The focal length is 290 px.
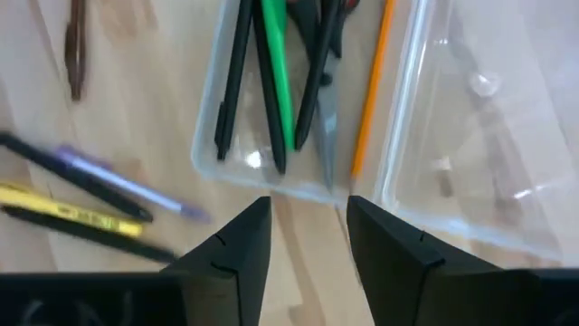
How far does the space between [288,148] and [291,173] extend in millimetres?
19

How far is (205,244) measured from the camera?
0.223ft

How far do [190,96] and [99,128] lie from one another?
73mm

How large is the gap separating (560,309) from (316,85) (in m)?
0.184

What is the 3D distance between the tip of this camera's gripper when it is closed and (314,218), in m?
0.112

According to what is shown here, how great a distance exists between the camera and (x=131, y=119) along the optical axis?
0.220 m

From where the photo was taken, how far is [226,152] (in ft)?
0.714

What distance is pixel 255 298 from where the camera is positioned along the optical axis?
0.076 meters

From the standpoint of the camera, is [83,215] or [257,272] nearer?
[257,272]

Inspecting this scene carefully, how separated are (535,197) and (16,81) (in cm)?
40.2

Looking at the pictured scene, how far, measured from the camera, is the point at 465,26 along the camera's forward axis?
0.710 feet

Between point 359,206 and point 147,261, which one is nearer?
point 359,206

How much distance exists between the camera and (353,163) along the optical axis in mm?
218

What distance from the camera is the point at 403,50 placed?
0.714 feet

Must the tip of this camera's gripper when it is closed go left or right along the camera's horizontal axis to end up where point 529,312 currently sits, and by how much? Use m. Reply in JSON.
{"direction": "right", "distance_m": 0.021}

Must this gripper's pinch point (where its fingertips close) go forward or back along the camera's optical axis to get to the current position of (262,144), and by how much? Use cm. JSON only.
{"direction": "forward", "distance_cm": 10.9}

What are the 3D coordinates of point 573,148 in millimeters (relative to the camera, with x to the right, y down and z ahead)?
(208, -12, 213)

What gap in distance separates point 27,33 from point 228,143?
181mm

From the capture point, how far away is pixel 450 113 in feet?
0.711

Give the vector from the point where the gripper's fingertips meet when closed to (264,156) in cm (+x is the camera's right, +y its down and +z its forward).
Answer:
(-2.9, -2.4, 10.9)

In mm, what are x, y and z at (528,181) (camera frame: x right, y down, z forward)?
(177, 13, 214)

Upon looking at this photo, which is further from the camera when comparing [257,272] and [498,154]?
[498,154]

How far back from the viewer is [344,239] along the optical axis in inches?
8.58

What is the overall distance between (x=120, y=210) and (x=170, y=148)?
0.192 feet

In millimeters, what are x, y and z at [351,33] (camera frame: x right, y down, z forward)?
(46, -96, 216)
